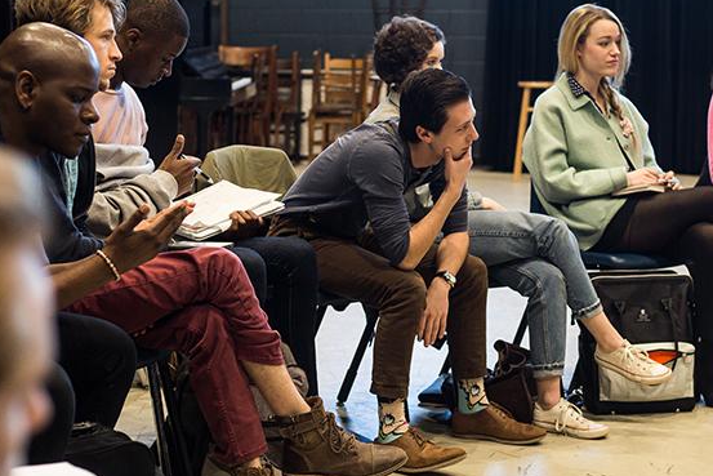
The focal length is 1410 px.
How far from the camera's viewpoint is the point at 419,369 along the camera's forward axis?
14.6 ft

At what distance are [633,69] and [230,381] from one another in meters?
7.98

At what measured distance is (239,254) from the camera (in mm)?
3215

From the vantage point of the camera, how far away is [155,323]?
2.86m

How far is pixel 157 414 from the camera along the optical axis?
3.16m

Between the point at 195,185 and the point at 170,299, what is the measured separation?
1104 millimetres

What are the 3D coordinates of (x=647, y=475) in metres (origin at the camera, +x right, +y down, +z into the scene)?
(0.69, 0.56, 3.33)

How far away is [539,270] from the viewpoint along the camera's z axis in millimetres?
3737

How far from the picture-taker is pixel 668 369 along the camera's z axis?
3.85m

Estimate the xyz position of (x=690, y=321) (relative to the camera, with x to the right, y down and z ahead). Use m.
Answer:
(0.94, 0.24, 3.93)

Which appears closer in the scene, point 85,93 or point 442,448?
point 85,93

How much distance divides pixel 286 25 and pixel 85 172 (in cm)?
814

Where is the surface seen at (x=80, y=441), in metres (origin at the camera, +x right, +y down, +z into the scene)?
(-0.47, 0.35, 2.47)

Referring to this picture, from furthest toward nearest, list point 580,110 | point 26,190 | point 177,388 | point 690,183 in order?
point 690,183, point 580,110, point 177,388, point 26,190

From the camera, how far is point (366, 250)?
139 inches

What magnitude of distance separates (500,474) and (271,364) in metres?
0.75

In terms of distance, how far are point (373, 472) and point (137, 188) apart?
33.1 inches

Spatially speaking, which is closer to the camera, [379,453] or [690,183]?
[379,453]

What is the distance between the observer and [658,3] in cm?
1013

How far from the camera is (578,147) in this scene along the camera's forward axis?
160 inches

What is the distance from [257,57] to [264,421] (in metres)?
7.14

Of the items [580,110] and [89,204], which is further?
[580,110]

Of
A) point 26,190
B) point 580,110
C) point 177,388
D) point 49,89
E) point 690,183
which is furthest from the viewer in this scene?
point 690,183
